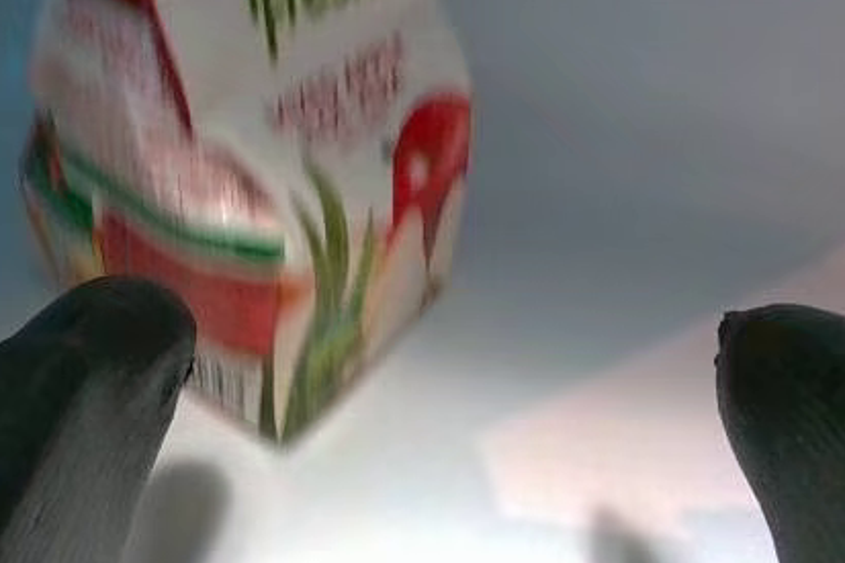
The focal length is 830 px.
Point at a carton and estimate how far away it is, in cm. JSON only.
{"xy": [252, 177], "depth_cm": 12.3}
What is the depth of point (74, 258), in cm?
14.4
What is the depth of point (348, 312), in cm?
15.1
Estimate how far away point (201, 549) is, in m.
0.13
